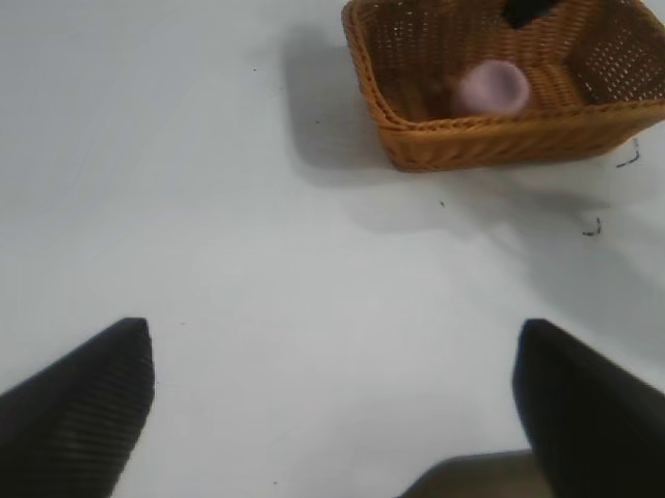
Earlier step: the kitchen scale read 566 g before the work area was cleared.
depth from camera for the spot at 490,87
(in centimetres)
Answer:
43.7
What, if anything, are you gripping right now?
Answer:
Nothing that can be seen
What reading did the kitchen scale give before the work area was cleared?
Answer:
566 g
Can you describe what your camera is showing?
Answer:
A brown woven basket with a rounded pinkish object in it sits on a white surface with a few dark marks, with dark, blurry gripper fingers at the lower left and right and another dark, blurry shape over the basket.
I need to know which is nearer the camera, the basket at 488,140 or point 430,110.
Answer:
basket at 488,140
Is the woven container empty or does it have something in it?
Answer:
It has something in it
